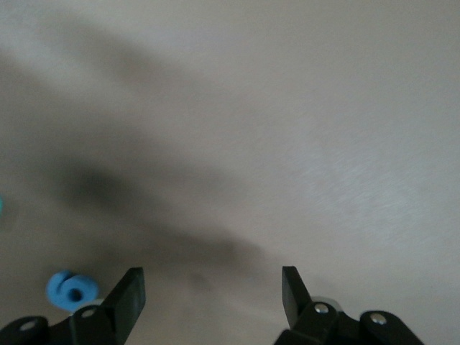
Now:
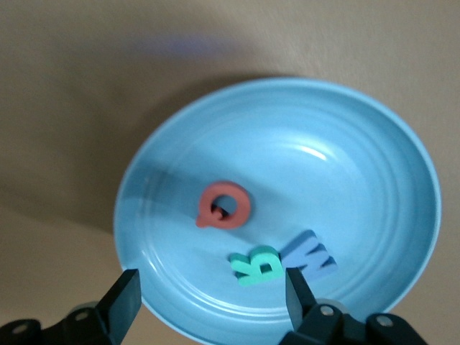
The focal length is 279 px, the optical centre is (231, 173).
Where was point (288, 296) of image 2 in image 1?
on the gripper
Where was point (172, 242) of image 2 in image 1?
out of view
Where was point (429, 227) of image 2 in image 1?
out of view
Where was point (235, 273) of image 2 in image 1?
out of view
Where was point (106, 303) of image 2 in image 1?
on the gripper
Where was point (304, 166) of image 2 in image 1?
out of view
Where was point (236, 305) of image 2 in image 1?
out of view
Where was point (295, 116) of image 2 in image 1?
out of view
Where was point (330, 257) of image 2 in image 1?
out of view
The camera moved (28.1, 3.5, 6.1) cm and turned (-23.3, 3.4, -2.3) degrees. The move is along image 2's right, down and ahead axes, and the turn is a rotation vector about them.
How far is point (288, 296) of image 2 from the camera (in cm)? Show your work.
In image 1: it moves with the camera, so can't triangulate
Depth ≈ 14.3 cm
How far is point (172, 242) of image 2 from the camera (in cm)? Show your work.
In image 1: out of view, so can't triangulate
Depth ≈ 18.4 cm
